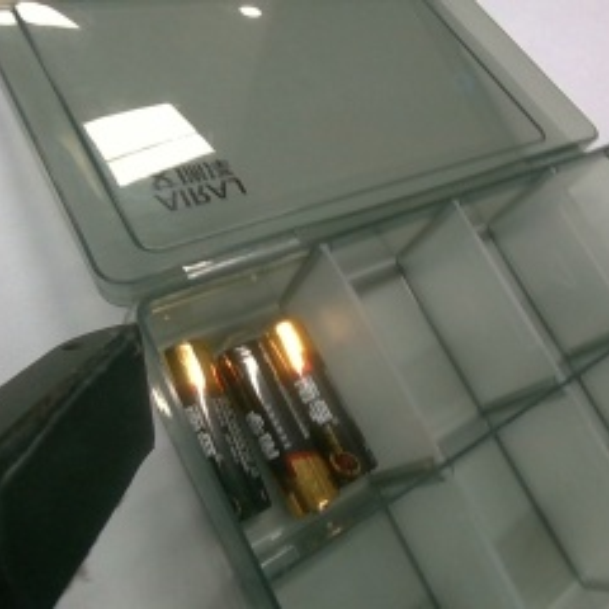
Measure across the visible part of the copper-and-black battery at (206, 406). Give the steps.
Real size ≈ 4.7 cm
Edges: (179, 347), (255, 513)
Size in the image = √((255 − 179)² + (513 − 347)²) = 183 px
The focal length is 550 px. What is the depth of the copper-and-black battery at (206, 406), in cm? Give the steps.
Depth = focal length × real size ÷ size in the image = 550 × 4.7 ÷ 183 = 14.1 cm
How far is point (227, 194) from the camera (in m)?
0.18
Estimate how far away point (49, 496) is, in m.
0.06
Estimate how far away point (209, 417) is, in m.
0.14
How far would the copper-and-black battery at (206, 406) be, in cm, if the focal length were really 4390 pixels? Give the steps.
Depth = focal length × real size ÷ size in the image = 4390 × 4.7 ÷ 183 = 112.7 cm
